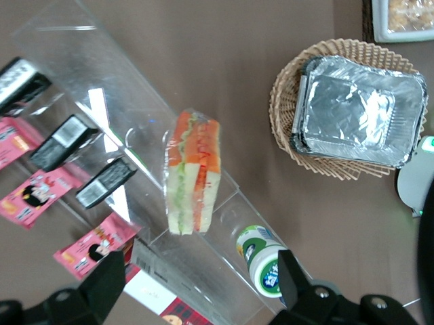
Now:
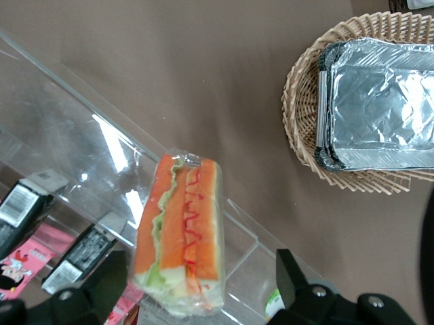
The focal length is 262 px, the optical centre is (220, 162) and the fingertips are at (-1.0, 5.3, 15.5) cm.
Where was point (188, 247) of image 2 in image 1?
[202, 158]
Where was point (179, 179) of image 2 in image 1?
[194, 127]
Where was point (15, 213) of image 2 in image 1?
[67, 137]
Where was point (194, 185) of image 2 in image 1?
[204, 132]
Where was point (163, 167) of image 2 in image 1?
[182, 118]
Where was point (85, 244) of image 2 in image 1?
[113, 169]
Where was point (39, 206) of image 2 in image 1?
[84, 136]
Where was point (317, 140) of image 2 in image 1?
[292, 128]
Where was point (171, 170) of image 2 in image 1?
[188, 121]
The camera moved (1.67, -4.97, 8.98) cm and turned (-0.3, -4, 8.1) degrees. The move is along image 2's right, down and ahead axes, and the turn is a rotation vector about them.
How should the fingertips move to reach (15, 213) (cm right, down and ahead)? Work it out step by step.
Match in image 1: (67, 137)
Lens distortion: small
Without the rotation = (67, 137) rotated by (0.3, 4, -8.1) degrees = (89, 156)
Parallax in x = 89 - 15 = 74 px
Pixels from centre = 89 - 220 = -131 px
Depth = (focal length · move right - pixels from centre · move ahead) / parallax = (262 · 1.67 - (-131) · 8.98) / 74 = (437.54 - (-1176.38)) / 74 = 1613.92 / 74 = 21.8 cm
Right of the camera ≈ -17.2 cm
Down from the camera ≈ 4.3 cm
From the fingertips = (right, down, depth) - fingertips = (-17.2, 4.3, 21.8) - (-1.0, 5.3, 15.5) = (-16.2, -1.0, 6.3) cm
Between the fingers? no
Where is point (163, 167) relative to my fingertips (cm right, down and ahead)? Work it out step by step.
Match in image 1: (182, 118)
Lens distortion: small
Without the rotation = (182, 118) rotated by (0.3, 4, -8.1) degrees = (195, 121)
Parallax in y = 121 - 167 = -46 px
Pixels from centre = 121 - 162 = -41 px
Depth = (focal length · move down - pixels from centre · move ahead) / parallax = (262 · (-4.97) - (-41) · 8.98) / (-46) = (-1302.14 - (-368.18)) / (-46) = -933.96 / (-46) = 20.3 cm
Right of the camera = (x - centre x) · depth / focal length = (163 - 220) · 20.3 / 262 = -4.4 cm
Down from the camera = (y - centre y) · depth / focal length = (167 - 162) · 20.3 / 262 = 0.4 cm
From the fingertips = (right, down, depth) - fingertips = (-4.4, 0.4, 20.3) - (-1.0, 5.3, 15.5) = (-3.4, -4.9, 4.8) cm
Between the fingers? no
